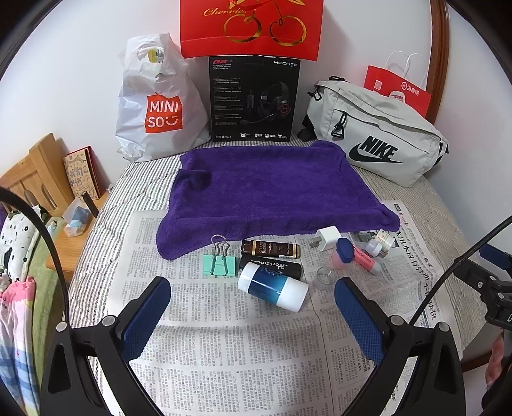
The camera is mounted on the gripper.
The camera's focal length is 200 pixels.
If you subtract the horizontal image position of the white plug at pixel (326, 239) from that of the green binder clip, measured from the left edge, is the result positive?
no

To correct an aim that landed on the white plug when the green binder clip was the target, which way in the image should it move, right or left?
left

